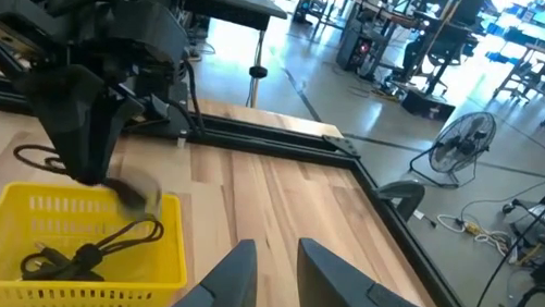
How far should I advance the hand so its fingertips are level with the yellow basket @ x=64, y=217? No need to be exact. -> 21 centimetres
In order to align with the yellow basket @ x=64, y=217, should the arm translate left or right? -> left
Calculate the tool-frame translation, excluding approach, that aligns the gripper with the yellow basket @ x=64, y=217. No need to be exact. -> 19 centimetres to the left, 9 centimetres down
